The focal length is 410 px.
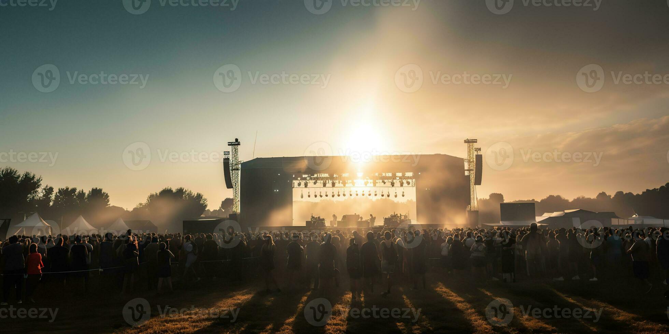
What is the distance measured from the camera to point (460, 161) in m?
32.5

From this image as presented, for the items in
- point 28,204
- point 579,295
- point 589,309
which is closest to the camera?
point 589,309

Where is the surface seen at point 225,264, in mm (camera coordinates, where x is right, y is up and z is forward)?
(-3675, -3306, 13711)

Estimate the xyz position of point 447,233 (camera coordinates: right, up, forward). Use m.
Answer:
(4.59, -2.69, 16.44)

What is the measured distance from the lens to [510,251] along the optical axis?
38.7ft

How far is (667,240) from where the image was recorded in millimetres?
10008

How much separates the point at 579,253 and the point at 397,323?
7887 mm

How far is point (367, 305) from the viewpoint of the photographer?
9.30 m

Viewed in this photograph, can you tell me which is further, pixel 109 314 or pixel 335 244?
pixel 335 244

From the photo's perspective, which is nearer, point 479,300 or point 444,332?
point 444,332

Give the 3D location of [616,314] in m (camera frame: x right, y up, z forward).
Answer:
(5.42, -2.83, 7.79)

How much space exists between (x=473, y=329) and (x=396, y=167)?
25.0 m

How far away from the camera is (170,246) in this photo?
13.9 m

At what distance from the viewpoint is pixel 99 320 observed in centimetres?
805

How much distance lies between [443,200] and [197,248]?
23539 mm

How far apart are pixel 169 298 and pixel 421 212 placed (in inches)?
1047

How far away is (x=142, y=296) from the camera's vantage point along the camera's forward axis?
10875 mm

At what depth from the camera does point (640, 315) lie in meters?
7.58

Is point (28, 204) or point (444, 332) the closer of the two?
point (444, 332)

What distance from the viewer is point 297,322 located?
779cm

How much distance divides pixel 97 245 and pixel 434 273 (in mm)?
12591

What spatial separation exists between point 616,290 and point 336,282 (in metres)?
7.34

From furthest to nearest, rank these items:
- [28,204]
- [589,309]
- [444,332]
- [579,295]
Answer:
[28,204]
[579,295]
[589,309]
[444,332]
